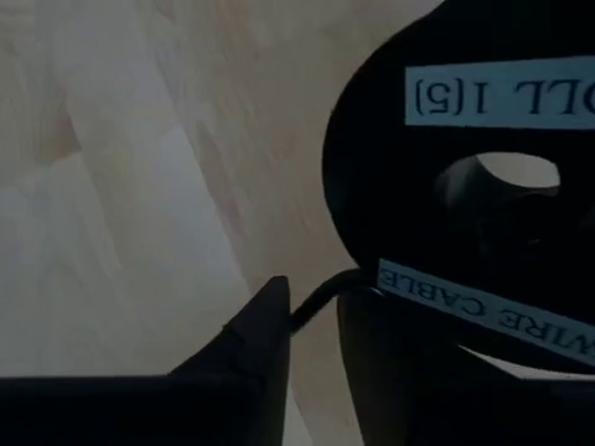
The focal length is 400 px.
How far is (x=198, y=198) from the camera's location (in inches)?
6.48

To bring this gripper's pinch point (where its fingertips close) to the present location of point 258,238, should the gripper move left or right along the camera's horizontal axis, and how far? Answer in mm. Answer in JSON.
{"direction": "left", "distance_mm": 21}

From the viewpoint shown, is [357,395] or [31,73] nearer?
[357,395]

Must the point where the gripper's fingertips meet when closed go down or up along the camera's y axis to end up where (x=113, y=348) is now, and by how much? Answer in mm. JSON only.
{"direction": "down", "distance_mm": 30}

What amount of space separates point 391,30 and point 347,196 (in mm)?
127

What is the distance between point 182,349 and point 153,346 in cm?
1.2

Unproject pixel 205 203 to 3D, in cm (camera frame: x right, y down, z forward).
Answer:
(-3.8, -0.8, 16.4)

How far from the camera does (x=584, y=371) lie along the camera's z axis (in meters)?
0.072

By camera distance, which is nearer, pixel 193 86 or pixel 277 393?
pixel 277 393

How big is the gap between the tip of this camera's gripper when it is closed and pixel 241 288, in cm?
5.7

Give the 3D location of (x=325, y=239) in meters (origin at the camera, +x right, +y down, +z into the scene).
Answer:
(0.011, 0.007, 0.163)

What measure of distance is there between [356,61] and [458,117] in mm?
121

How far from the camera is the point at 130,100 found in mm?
171

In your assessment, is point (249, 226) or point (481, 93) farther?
point (249, 226)

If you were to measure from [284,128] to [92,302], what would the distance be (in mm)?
106

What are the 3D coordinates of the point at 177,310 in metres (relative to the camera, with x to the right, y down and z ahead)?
(-0.048, 0.035, 0.157)

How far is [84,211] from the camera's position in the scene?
16.3 centimetres

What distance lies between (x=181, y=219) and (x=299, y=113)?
67mm

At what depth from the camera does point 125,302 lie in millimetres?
157

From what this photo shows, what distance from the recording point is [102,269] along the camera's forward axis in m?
0.159

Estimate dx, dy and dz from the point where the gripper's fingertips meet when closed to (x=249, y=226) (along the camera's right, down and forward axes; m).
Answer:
(-0.024, -0.018, 0.054)

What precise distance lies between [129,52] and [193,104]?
3.9 centimetres

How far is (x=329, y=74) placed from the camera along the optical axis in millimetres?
175

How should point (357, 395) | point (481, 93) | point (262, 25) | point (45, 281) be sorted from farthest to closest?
1. point (262, 25)
2. point (45, 281)
3. point (357, 395)
4. point (481, 93)

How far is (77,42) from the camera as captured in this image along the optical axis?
0.175 m

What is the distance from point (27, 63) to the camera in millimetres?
173

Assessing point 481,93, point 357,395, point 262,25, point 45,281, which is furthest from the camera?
point 262,25
